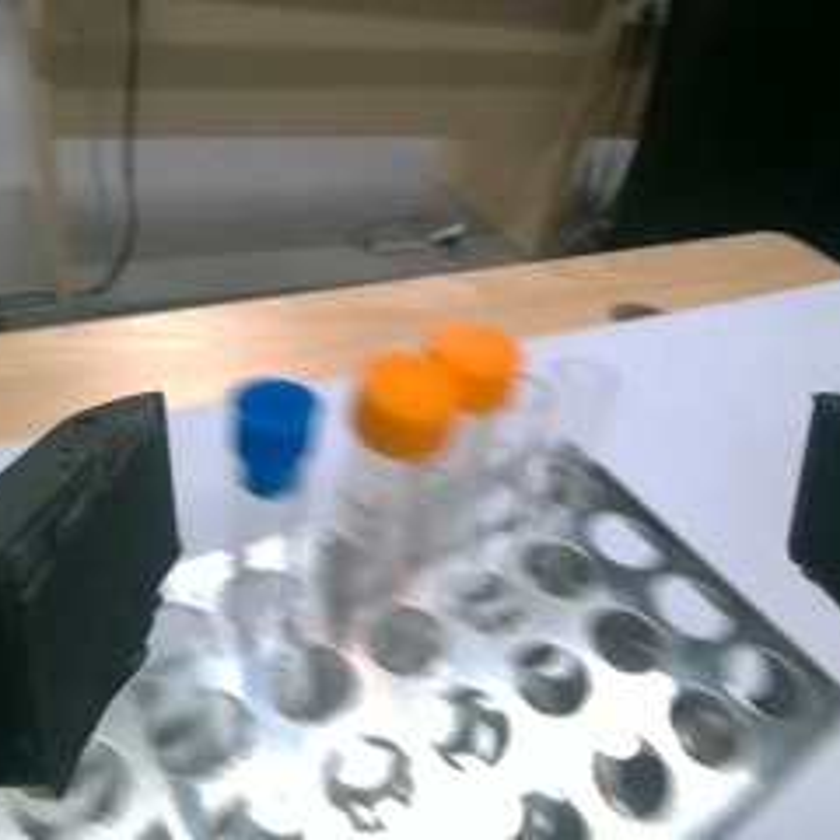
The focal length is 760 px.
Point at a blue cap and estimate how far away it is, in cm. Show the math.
Position in the image: (274, 404)
Edge pixels: (274, 379), (274, 495)
Apparent size = 495 - 379 = 116 px
Real size ≈ 2.2 cm
Distance = focal length · real size / apparent size = 760 · 2.2 / 116 = 14.4 cm
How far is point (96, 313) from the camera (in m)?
1.522
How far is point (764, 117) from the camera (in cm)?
133.2
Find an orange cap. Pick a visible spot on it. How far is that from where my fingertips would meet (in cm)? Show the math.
Where the fingertips would meet: at (472, 433), depth ≈ 11.2 cm
Orange cap: at (470, 348), depth ≈ 15.9 cm
Forward = object depth - fingertip depth = 15.9 - 11.2 = 4.7 cm
Right of the fingertips ≈ 0.4 cm
Down from the fingertips ≈ -1.7 cm
Distance = √(forward² + right² + down²) = √(4.7² + 0.4² + (-1.7)²) = 5.0 cm
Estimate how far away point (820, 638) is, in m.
0.286
